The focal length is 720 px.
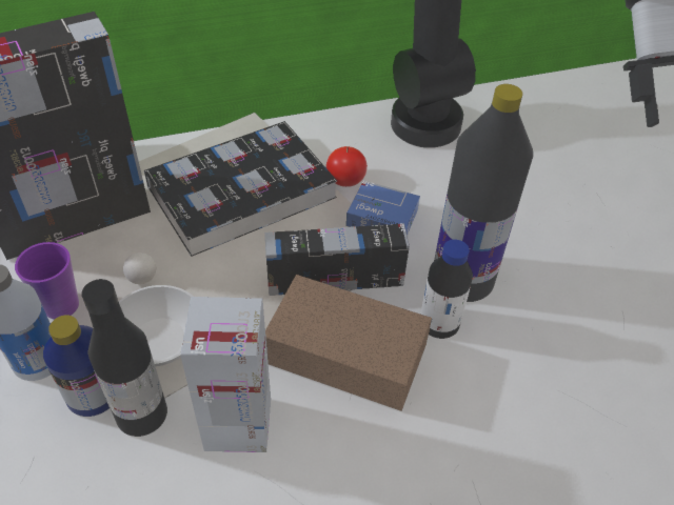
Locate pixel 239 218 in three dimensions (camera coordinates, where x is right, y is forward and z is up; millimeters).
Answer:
(-137, 1015, 48)

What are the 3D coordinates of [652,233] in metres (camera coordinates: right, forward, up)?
(0.468, 1.069, 0.029)

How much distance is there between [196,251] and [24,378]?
0.275 m

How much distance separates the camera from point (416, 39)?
108.9 centimetres

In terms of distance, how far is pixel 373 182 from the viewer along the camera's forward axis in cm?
112.6

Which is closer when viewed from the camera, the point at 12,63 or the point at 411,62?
the point at 12,63

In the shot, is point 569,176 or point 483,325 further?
point 569,176

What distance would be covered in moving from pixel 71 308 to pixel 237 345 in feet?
1.161

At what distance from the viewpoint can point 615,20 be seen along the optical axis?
66.60 inches

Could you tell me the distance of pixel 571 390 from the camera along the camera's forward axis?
88.7 centimetres

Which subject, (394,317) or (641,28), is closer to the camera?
(641,28)

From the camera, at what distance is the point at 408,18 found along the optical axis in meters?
1.519

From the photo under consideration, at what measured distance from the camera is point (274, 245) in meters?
0.917

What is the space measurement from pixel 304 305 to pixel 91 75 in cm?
38.0

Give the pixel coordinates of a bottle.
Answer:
(448, 289)

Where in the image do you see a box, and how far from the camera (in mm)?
(338, 257), 925 mm

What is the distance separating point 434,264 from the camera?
869 millimetres

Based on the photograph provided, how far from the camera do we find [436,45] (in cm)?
107.5

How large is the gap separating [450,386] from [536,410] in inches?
4.17
